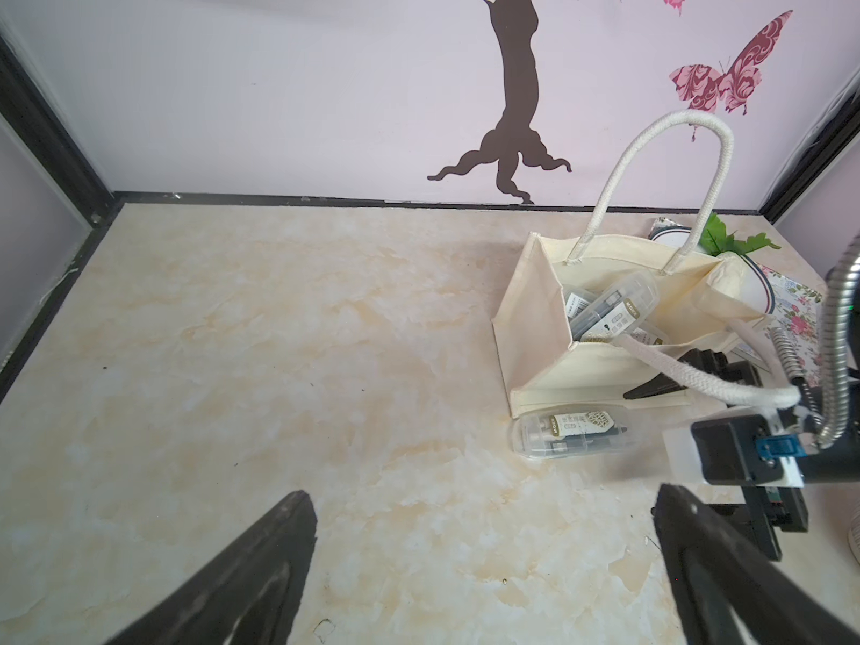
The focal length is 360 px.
Which side of the fingers is the canvas bag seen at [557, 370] on, and how far over? Round it. Tell me briefly. 7 cm right.
find the forward offset of the canvas bag from the fingertips along the tool axis
Round it. Tell me briefly. Something like 21 cm.
